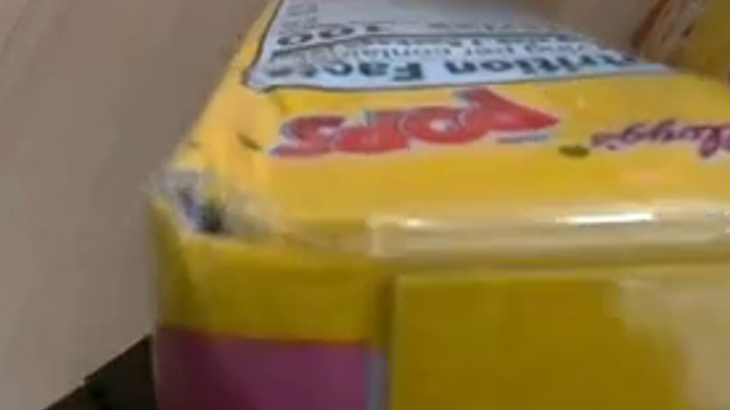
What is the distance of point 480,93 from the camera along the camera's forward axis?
0.235 feet

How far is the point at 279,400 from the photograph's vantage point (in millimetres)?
52

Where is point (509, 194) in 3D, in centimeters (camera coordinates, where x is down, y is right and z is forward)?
(-0.1, 0.9, 5.2)

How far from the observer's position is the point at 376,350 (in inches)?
2.01

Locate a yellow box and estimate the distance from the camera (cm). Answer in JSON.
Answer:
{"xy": [538, 342], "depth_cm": 5.1}

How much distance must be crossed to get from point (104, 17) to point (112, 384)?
12.8 centimetres

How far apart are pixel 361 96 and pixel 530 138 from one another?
0.017m

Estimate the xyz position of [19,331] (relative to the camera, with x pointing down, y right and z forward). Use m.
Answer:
(0.027, -0.074, 0.181)

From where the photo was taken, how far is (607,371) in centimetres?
5.1

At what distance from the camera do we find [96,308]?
18.3cm

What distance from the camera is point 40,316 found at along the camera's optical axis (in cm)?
18.1

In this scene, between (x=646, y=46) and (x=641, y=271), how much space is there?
0.149m

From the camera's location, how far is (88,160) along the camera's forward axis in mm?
182

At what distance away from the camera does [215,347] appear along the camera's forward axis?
0.052 m
